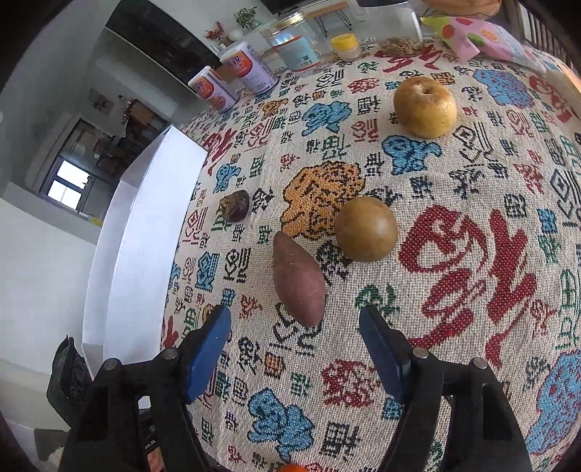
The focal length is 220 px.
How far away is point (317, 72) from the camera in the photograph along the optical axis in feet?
1.02

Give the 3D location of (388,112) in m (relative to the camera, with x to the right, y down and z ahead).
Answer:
(0.110, -0.160, 0.207)

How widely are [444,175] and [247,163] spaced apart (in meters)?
0.26

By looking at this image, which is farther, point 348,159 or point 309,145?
point 309,145

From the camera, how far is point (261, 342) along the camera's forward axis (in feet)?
0.65

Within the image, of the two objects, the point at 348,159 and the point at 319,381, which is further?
the point at 348,159

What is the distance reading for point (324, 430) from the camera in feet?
0.46

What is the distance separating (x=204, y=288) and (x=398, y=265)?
8.87 inches

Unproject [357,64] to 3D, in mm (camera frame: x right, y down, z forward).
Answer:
(108, -312, 268)

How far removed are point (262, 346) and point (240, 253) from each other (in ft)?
0.35

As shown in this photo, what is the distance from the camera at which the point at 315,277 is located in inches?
6.47

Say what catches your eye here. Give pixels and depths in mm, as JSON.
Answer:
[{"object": "sweet potato", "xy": [298, 278], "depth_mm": 162}]

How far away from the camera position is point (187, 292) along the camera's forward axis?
285 mm

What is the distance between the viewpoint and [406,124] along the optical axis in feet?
0.56

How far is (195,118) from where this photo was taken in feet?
1.85

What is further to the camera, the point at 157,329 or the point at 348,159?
the point at 157,329

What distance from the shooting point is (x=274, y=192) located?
0.26 meters

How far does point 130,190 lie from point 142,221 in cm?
33.9
